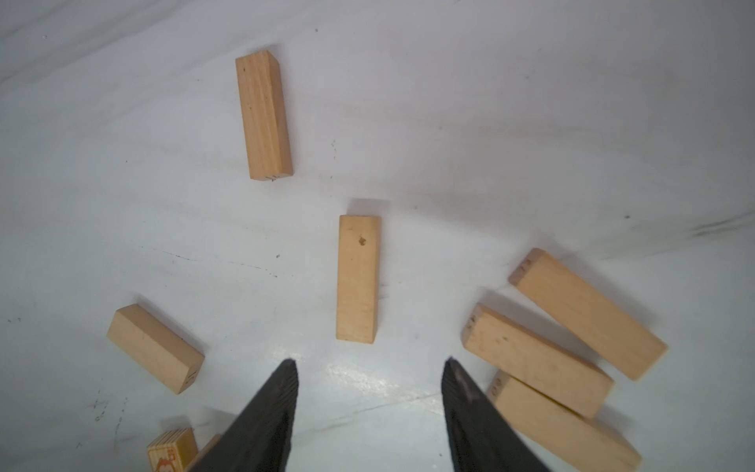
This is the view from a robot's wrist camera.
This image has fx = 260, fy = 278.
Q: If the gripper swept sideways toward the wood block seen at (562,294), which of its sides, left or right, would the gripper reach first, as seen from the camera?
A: Left
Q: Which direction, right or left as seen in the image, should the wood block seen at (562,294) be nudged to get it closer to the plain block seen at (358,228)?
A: Left
